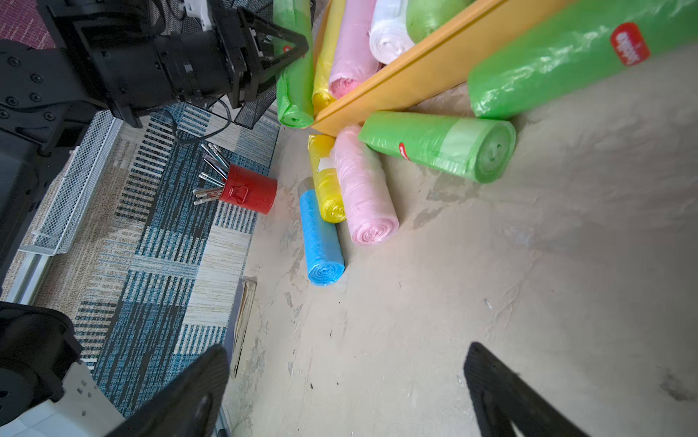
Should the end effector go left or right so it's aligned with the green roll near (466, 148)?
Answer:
right
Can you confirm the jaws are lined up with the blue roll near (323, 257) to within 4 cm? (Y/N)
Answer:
N
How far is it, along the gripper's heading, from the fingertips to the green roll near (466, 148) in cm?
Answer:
10.9 cm
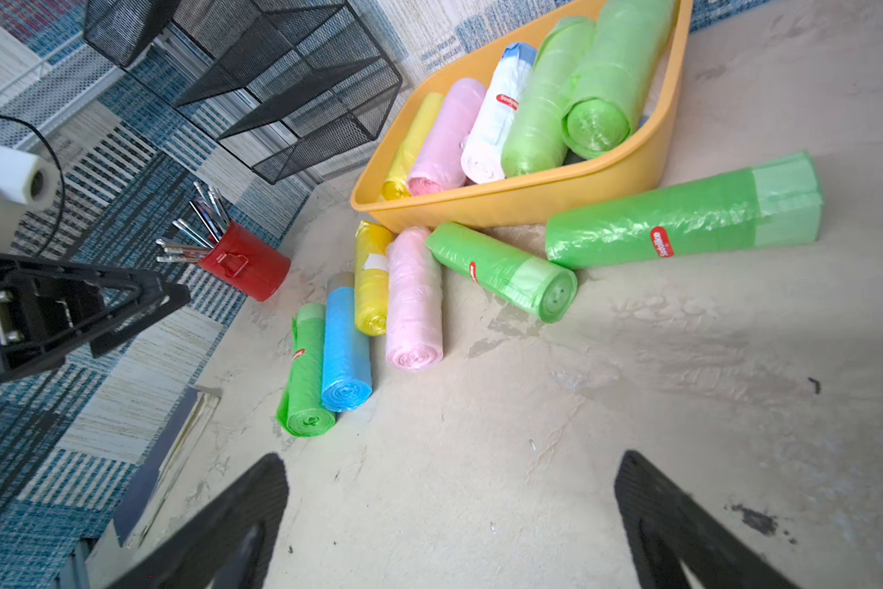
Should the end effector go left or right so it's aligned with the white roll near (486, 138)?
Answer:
right
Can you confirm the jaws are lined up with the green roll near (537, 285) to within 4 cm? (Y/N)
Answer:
N
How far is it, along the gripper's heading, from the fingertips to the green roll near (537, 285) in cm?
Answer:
15.8 cm
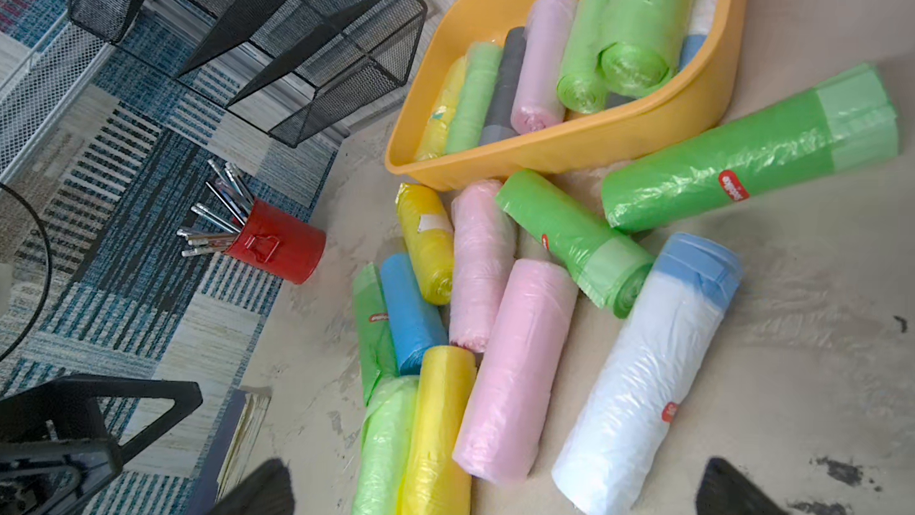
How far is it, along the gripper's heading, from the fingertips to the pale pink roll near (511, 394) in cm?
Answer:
13.8 cm
